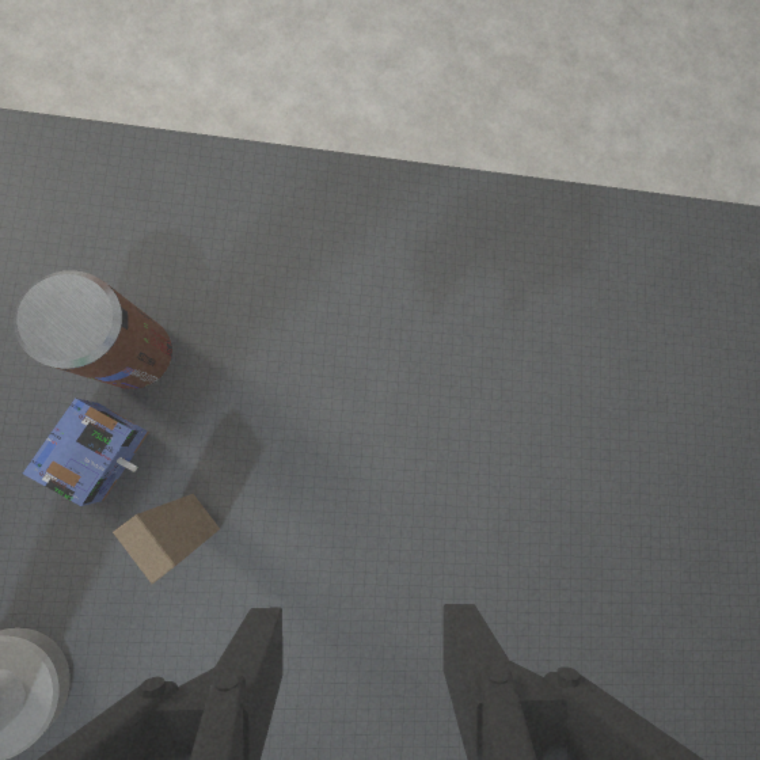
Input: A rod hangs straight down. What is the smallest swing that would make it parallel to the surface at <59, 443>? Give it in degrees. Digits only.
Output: 90
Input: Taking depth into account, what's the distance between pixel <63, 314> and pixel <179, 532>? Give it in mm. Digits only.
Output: 163
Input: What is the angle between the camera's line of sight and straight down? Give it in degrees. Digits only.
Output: 11
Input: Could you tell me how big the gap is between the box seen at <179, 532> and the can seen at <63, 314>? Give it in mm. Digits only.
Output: 103
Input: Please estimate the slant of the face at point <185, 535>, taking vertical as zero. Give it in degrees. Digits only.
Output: 0
